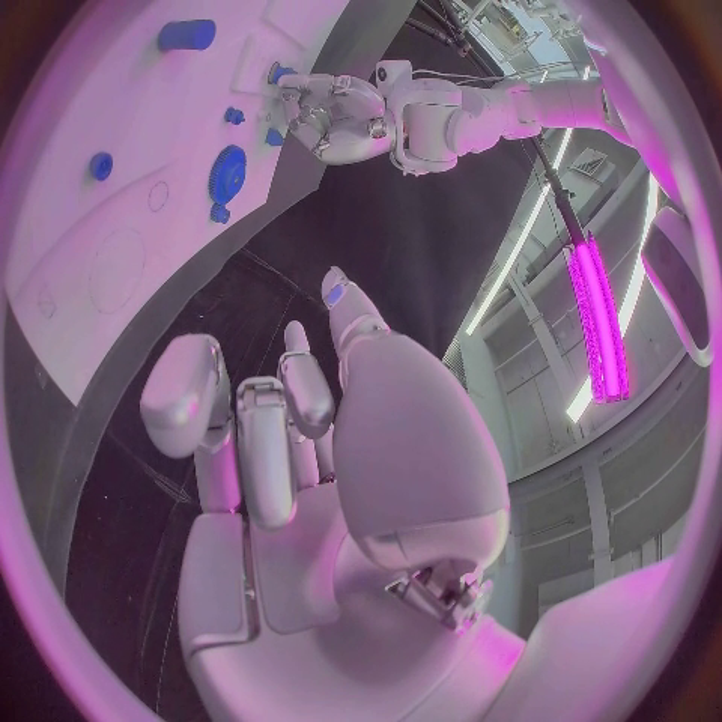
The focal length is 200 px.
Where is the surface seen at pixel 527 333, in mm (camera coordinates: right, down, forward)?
(2502, -324, 2303)

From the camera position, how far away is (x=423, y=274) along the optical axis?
1.116 m

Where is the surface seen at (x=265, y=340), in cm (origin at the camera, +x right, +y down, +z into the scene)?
(-37.2, -6.8, 79.9)

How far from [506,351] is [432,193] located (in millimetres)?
2521

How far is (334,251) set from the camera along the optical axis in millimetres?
1009

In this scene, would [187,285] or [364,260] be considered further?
[364,260]

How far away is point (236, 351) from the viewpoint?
0.716m

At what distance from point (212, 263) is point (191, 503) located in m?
0.608

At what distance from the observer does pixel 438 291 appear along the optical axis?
116.9 centimetres

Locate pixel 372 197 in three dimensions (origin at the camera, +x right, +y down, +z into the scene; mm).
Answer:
(92, -675, 917)

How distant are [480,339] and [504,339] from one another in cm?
42.6

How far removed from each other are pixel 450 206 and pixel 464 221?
118mm

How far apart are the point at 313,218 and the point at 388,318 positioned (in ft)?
2.042

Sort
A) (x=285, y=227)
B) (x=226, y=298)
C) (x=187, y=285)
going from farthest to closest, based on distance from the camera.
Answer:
(x=285, y=227)
(x=226, y=298)
(x=187, y=285)

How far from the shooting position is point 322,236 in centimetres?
96.8

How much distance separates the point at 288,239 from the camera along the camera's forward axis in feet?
3.046

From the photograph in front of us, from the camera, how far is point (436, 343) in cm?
133.1

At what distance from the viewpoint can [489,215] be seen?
990 millimetres

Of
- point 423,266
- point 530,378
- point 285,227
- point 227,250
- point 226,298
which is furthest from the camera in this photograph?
point 530,378

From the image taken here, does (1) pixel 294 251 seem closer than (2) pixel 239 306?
No

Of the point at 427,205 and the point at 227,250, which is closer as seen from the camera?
the point at 227,250

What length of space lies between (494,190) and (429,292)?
0.713 m

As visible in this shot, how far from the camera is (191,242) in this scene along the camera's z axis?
0.187m
